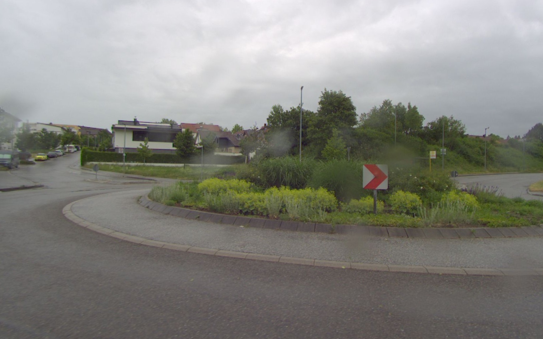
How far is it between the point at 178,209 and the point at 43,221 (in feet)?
9.01

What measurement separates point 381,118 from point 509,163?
43.4 m

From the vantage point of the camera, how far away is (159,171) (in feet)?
127

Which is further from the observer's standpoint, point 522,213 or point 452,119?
point 452,119

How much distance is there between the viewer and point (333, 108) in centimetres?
4670

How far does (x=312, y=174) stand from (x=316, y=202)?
1.86 meters

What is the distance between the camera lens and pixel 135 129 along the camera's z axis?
210 feet

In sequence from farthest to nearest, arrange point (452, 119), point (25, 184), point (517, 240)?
point (452, 119), point (25, 184), point (517, 240)

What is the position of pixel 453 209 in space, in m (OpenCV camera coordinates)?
(3.85, 0.81, 7.63)

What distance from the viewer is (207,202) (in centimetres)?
860

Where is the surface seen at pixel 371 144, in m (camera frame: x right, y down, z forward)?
(13.70, -3.32, 48.52)

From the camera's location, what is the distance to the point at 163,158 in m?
62.7

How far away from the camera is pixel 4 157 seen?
148 feet

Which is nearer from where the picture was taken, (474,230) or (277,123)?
(474,230)

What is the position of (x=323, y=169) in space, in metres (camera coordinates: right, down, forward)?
(1.49, 0.01, 10.11)

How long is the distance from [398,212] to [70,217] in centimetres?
722

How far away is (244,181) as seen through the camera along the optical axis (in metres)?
11.0

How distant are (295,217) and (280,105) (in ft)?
173

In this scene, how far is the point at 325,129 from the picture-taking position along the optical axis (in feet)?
149

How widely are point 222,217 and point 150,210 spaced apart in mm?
1954

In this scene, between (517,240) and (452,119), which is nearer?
(517,240)

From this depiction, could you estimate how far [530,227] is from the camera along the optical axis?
7534 millimetres

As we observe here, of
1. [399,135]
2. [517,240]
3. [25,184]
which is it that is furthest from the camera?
[399,135]
